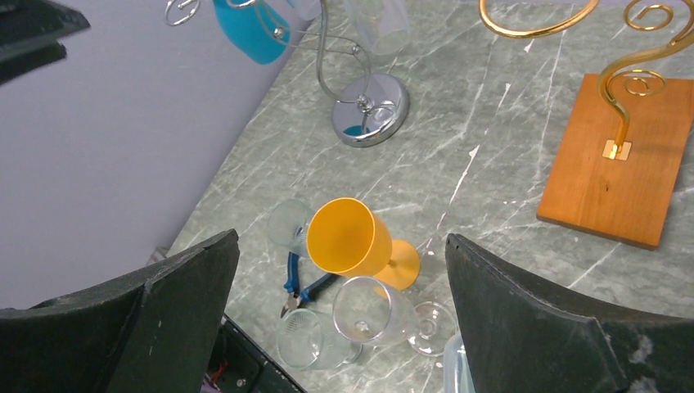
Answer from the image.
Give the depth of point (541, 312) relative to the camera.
0.072 m
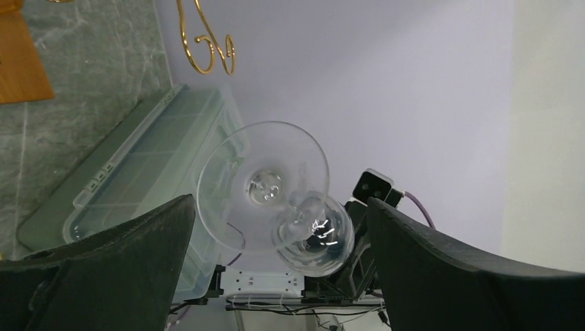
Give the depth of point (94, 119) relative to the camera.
0.552 m
